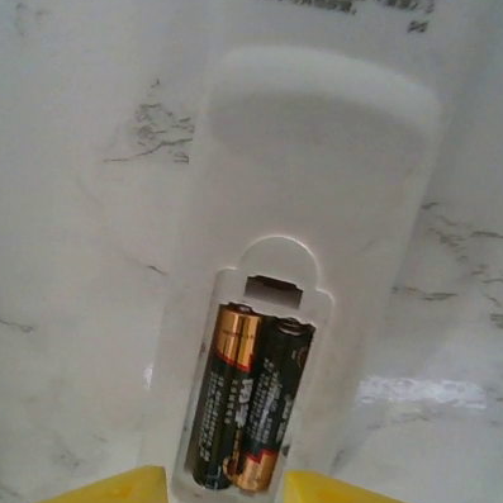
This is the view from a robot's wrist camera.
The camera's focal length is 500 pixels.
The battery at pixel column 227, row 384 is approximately 1 cm in width.
